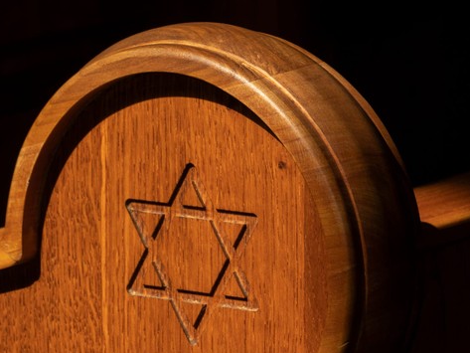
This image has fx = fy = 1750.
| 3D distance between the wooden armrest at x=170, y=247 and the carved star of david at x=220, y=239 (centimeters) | 3.3 |
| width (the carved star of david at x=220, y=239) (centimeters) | 7.0 |
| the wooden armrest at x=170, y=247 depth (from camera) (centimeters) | 95.1 |
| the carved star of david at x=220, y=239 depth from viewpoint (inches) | 36.6 |
